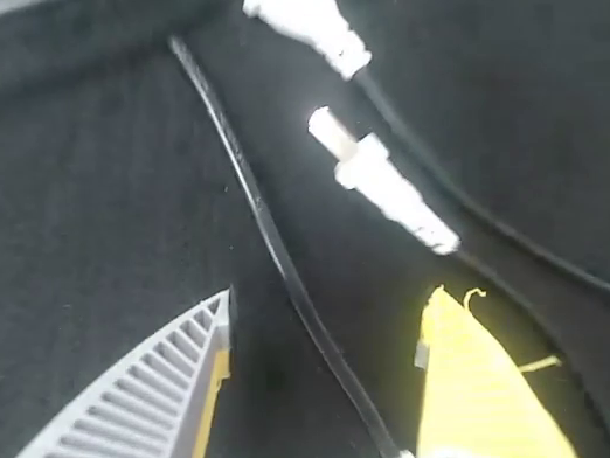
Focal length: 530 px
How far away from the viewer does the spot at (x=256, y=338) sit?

149 mm

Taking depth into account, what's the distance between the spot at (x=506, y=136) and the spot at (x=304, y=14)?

76 mm

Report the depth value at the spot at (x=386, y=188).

159 mm

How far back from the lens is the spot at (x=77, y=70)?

152 mm

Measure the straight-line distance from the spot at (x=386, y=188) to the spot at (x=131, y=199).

74 mm

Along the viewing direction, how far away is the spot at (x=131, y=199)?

149 mm

